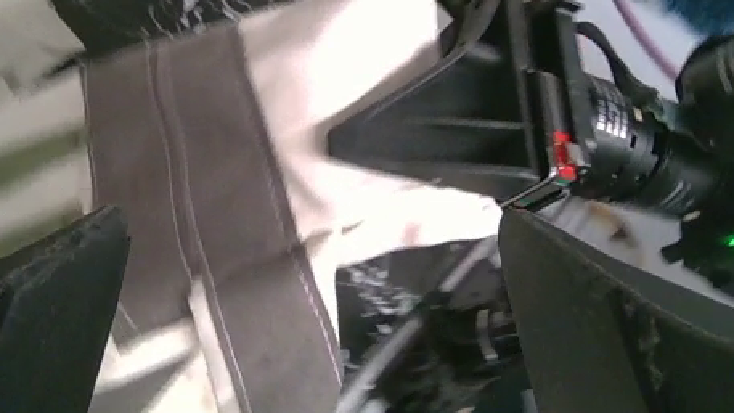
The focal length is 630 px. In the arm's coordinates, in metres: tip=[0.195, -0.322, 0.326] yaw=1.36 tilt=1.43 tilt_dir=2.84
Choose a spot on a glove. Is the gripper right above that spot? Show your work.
Glove: pixel (193, 134)
Where the gripper would land: (163, 316)
Offset right in the picture: about -0.001 m
Offset up in the picture: about 0.068 m
Picture right, in the arm's axes = (cos(yaw), sin(yaw)) = (cos(1.36), sin(1.36)) = (0.209, 0.978)
Picture up, in the arm's axes = (-sin(yaw), cos(yaw)) = (-0.978, 0.209)
Move = offset right * picture right + offset up * picture up = -0.001 * (0.209, 0.978) + 0.068 * (-0.978, 0.209) = (-0.067, 0.013) m
Target = tip + move = (0.195, -0.322) + (-0.067, 0.013) = (0.128, -0.309) m
Distance to move = sqrt((-0.067)^2 + 0.013^2) = 0.068 m
Lined up (within 0.02 m)? 0.068 >= 0.02, so no
